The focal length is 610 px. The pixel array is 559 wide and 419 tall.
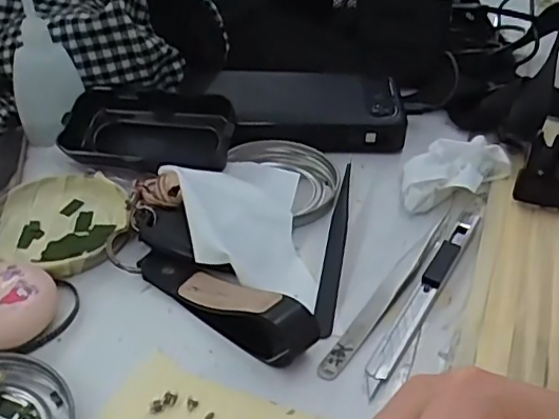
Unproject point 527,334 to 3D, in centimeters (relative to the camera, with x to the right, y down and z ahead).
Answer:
(11.6, 5.9, 28.6)

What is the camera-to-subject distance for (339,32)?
19.76 inches

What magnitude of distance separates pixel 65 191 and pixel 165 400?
0.165 metres

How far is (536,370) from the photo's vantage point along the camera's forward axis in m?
0.274

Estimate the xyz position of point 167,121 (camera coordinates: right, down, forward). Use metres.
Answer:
(-0.074, -0.058, 0.400)

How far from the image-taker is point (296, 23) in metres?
0.512

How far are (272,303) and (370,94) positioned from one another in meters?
0.206

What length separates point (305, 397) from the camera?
0.869 ft

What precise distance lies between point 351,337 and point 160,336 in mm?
91

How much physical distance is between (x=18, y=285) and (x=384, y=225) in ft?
0.652

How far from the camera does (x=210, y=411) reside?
0.259m

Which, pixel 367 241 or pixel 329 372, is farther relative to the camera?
pixel 367 241

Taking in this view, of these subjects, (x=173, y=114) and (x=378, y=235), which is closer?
(x=378, y=235)

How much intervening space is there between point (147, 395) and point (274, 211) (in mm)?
127

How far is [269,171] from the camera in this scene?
0.381 metres

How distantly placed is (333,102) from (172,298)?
0.585 ft

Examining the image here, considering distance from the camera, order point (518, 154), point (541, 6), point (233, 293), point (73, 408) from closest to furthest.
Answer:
point (73, 408), point (233, 293), point (518, 154), point (541, 6)

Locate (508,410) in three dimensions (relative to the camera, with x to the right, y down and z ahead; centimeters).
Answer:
(5.6, 4.9, 15.0)

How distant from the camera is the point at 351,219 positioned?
36.0 cm

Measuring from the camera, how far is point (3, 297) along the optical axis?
27.6 cm

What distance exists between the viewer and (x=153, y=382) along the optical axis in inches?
10.65

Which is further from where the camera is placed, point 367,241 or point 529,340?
point 367,241

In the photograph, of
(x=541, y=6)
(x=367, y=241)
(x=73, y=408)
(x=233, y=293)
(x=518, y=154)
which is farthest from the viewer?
(x=541, y=6)
